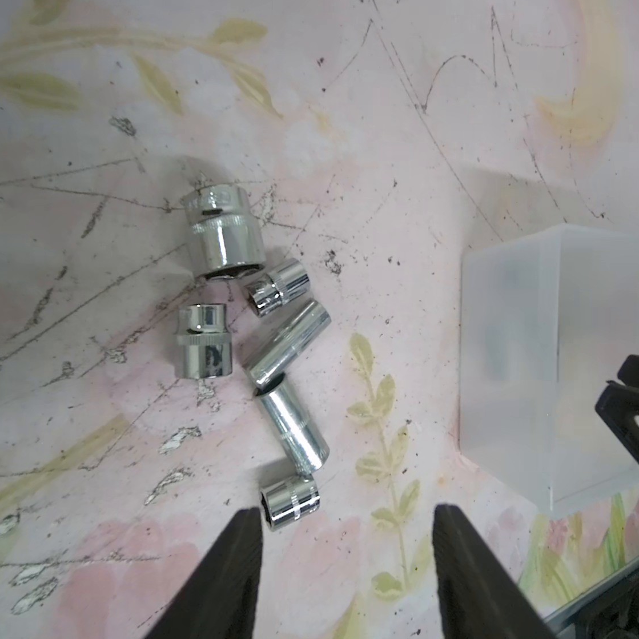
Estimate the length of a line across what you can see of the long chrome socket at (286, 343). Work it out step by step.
Actual size: about 4.8 cm
Opposite edges: (252, 380), (322, 306)
Apparent size = sqrt((322 - 252)^2 + (380 - 306)^2) = 102 px
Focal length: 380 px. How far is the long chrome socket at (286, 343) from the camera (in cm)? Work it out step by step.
Distance = focal length * actual size / apparent size = 380 * 4.8 / 102 = 17.9 cm
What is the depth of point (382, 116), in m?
0.23
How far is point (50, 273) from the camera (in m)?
0.15
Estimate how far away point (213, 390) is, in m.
0.18
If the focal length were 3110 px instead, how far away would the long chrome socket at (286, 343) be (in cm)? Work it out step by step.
Distance = focal length * actual size / apparent size = 3110 * 4.8 / 102 = 146.4 cm
